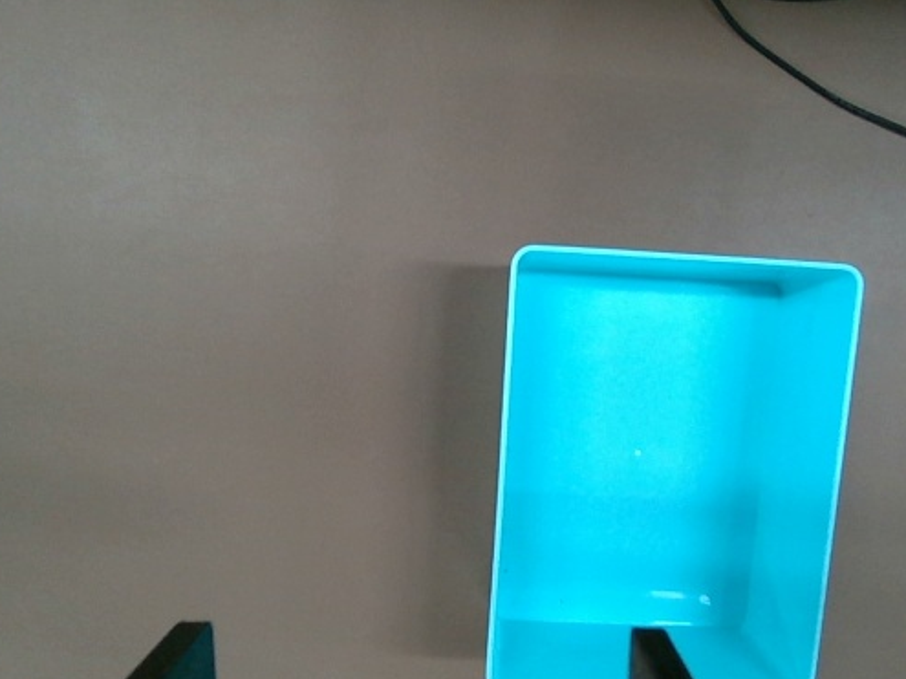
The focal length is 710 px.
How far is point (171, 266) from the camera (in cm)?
56.3
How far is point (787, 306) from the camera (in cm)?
56.7
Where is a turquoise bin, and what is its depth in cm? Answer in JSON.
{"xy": [679, 383], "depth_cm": 58.5}
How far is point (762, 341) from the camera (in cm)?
58.3
